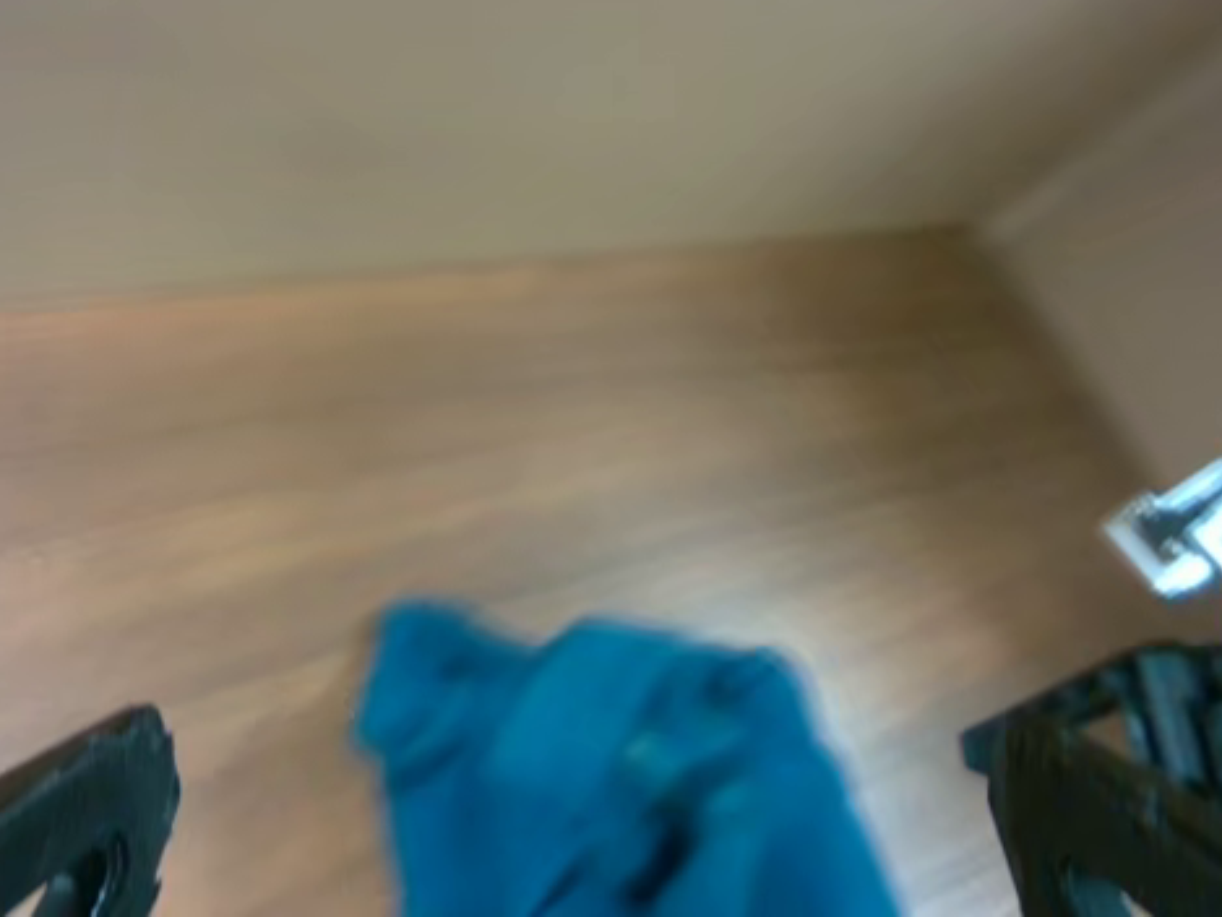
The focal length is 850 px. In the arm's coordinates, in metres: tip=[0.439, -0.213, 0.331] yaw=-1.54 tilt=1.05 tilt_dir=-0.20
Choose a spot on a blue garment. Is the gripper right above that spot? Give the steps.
Blue garment: pixel (616, 785)
Spot straight below the gripper: (290, 899)
Offset right in the picture ≈ 0.136 m
Offset up in the picture ≈ 0.051 m
Picture right, in the arm's axes = (cos(yaw), sin(yaw)) = (cos(-1.54), sin(-1.54)) = (0.031, -1.000)
Picture up, in the arm's axes = (-sin(yaw), cos(yaw)) = (1.000, 0.031)
Move = offset right × picture right + offset up × picture up = 0.136 × (0.031, -1.000) + 0.051 × (1.000, 0.031) = (0.055, -0.134) m
Target = tip + move = (0.439, -0.213) + (0.055, -0.134) = (0.494, -0.347) m
Distance to move = √(0.055² + (-0.134)²) = 0.145 m
Lined up (within 0.02 m)? 0.145 ≥ 0.02, so no
